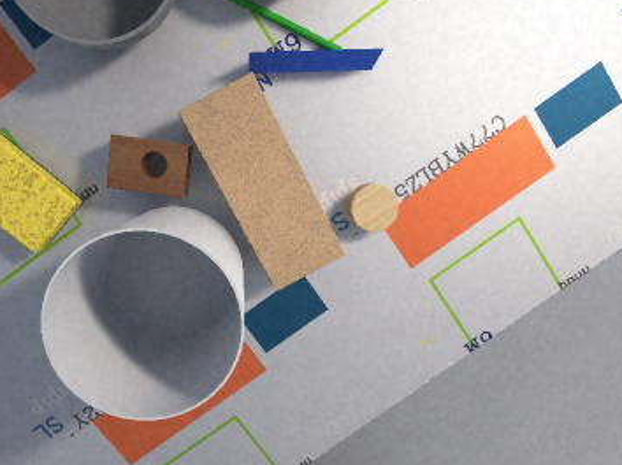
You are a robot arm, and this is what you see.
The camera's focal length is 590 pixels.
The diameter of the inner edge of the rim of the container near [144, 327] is 12.7 centimeters.
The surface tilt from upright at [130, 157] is 89°.
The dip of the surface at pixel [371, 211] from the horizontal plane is 0°.
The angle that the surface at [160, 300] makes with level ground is 0°.
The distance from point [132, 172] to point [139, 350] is 15.4 centimeters.
